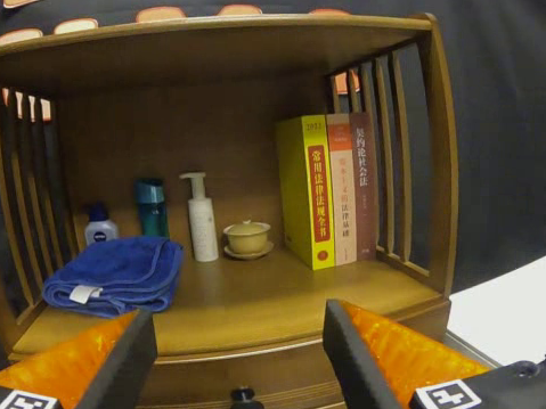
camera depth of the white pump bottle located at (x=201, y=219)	68.6 centimeters
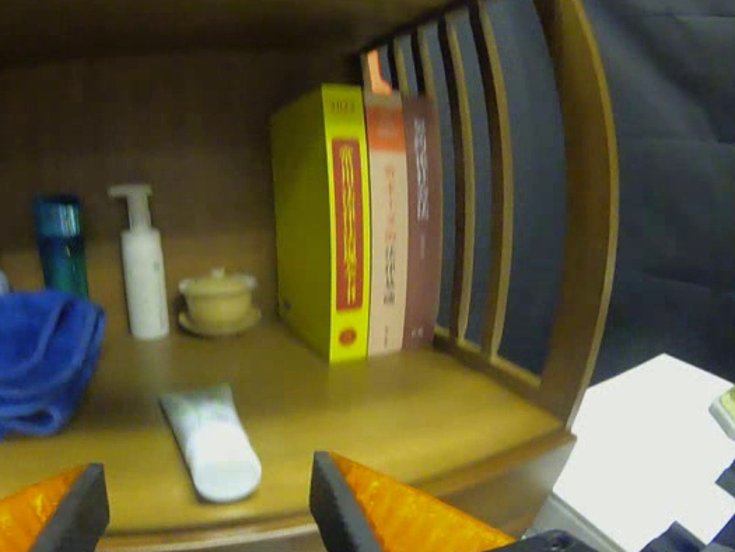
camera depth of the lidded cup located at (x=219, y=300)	45.0 centimeters
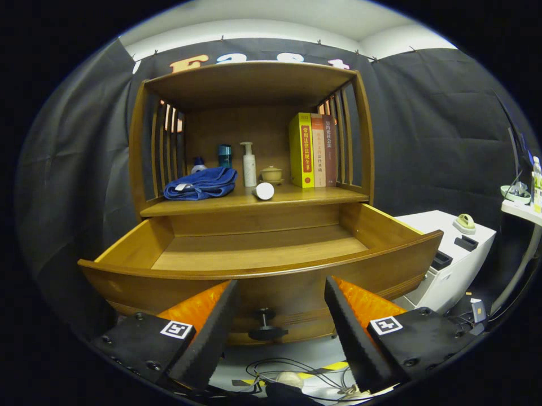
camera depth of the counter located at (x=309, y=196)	44.2 centimeters
